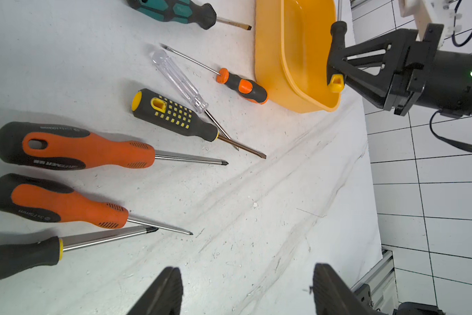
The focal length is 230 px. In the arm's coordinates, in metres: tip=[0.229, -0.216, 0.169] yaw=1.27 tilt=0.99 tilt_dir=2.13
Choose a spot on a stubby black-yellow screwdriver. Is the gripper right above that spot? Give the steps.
Stubby black-yellow screwdriver: at (157, 110)
Going straight down, the gripper lands at: (117, 233)
Gap right in the picture ≈ 0.015 m
Gap up in the picture ≈ 0.101 m
Picture right, in the arm's axes = (cos(yaw), sin(yaw)) = (cos(1.27), sin(1.27)) = (0.296, 0.955)
Picture up, in the arm's axes = (-sin(yaw), cos(yaw)) = (-0.955, 0.296)
Move = gap right · picture right + gap up · picture up = 0.015 · (0.296, 0.955) + 0.101 · (-0.955, 0.296) = (-0.092, 0.044) m
Target = tip + move = (0.229, -0.216) + (-0.092, 0.044) = (0.137, -0.172) m
Distance to move = √((-0.092)² + 0.044²) = 0.102 m
Lined up (within 0.02 m)? 0.102 ≥ 0.02, so no
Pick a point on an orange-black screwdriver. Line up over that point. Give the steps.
Orange-black screwdriver: at (46, 146)
Going straight down, the gripper lands at: (117, 233)
Gap right in the picture ≈ -0.059 m
Gap up in the picture ≈ 0.060 m
Picture right, in the arm's axes = (cos(yaw), sin(yaw)) = (cos(1.27), sin(1.27)) = (0.296, 0.955)
Picture up, in the arm's axes = (-sin(yaw), cos(yaw)) = (-0.955, 0.296)
Move = gap right · picture right + gap up · picture up = -0.059 · (0.296, 0.955) + 0.060 · (-0.955, 0.296) = (-0.075, -0.039) m
Target = tip + move = (0.229, -0.216) + (-0.075, -0.039) = (0.154, -0.255) m
Distance to move = √((-0.075)² + (-0.039)²) = 0.085 m
Lined up before the move (within 0.02 m)? 0.085 ≥ 0.02, so no
